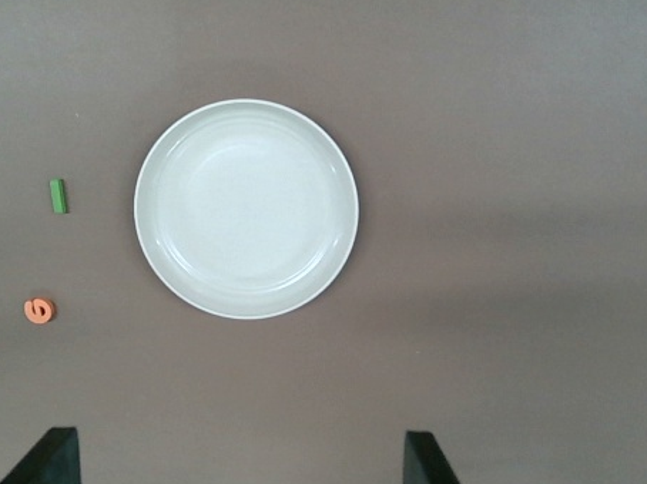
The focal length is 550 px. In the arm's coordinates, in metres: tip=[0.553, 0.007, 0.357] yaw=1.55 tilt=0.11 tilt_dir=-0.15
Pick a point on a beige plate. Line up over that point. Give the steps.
Beige plate: at (247, 208)
Where the gripper would land: (272, 222)
Gap right in the image ~ -0.023 m
Gap up in the image ~ 0.014 m
Image right, in the arm's axes = (cos(yaw), sin(yaw)) = (cos(1.55), sin(1.55)) = (0.021, 1.000)
Image up, in the arm's axes = (-sin(yaw), cos(yaw)) = (-1.000, 0.021)
Move = gap right * image right + gap up * image up = -0.023 * (0.021, 1.000) + 0.014 * (-1.000, 0.021) = (-0.014, -0.023) m
Target = tip + move = (0.553, 0.007) + (-0.014, -0.023) = (0.539, -0.016) m
Length of the move = sqrt((-0.014)**2 + (-0.023)**2) = 0.027 m
Lined up already (within 0.02 m)? 0.027 >= 0.02, so no
